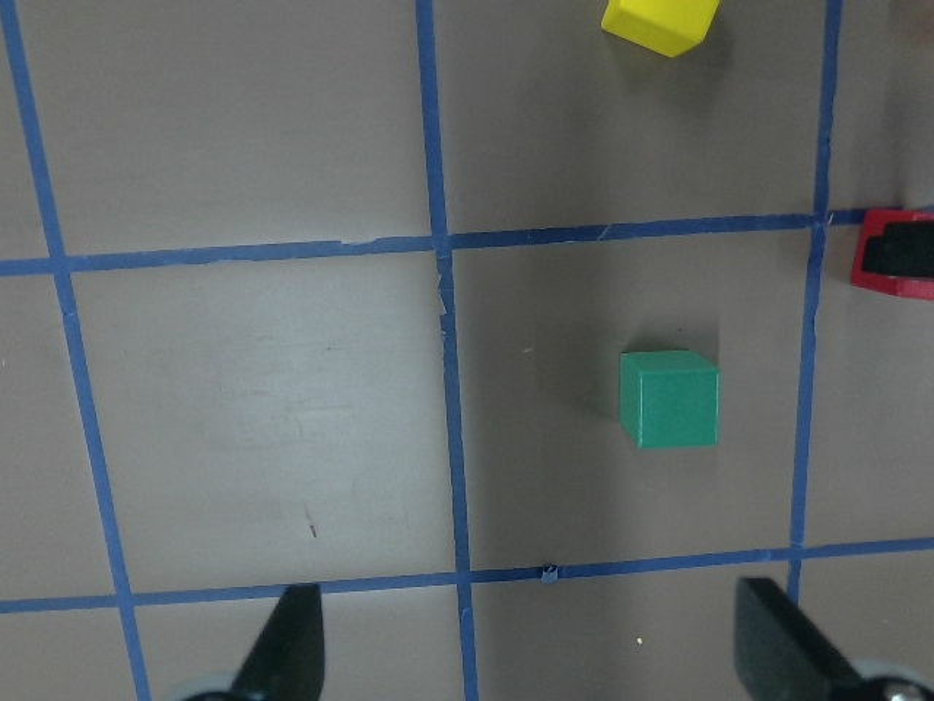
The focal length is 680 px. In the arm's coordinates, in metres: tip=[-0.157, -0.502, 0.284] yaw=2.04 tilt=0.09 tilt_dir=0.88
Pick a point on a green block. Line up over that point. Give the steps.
Green block: pixel (669, 387)
Spot straight below the gripper: (475, 354)
Gap right in the picture: about 0.114 m
Gap up in the picture: about -0.015 m
Picture right, in the arm's axes = (cos(yaw), sin(yaw)) = (cos(2.04), sin(2.04)) = (-0.452, 0.892)
Picture up, in the arm's axes = (-sin(yaw), cos(yaw)) = (-0.892, -0.452)
Move = gap right * picture right + gap up * picture up = 0.114 * (-0.452, 0.892) + (-0.015) * (-0.892, -0.452) = (-0.038, 0.108) m
Goal = tip + move = (-0.157, -0.502) + (-0.038, 0.108) = (-0.195, -0.394) m
Length of the move = sqrt((-0.038)^2 + 0.108^2) = 0.114 m
Lined up already (within 0.02 m)? 0.114 >= 0.02, so no
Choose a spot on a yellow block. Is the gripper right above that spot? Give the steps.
Yellow block: pixel (669, 28)
Spot straight below the gripper: (475, 354)
Gap right in the picture: about 0.105 m
Gap up in the picture: about 0.185 m
Picture right, in the arm's axes = (cos(yaw), sin(yaw)) = (cos(2.04), sin(2.04)) = (-0.452, 0.892)
Picture up, in the arm's axes = (-sin(yaw), cos(yaw)) = (-0.892, -0.452)
Move = gap right * picture right + gap up * picture up = 0.105 * (-0.452, 0.892) + 0.185 * (-0.892, -0.452) = (-0.212, 0.010) m
Goal = tip + move = (-0.157, -0.502) + (-0.212, 0.010) = (-0.369, -0.492) m
Length of the move = sqrt((-0.212)^2 + 0.010^2) = 0.212 m
Lined up (within 0.02 m)? 0.212 >= 0.02, so no
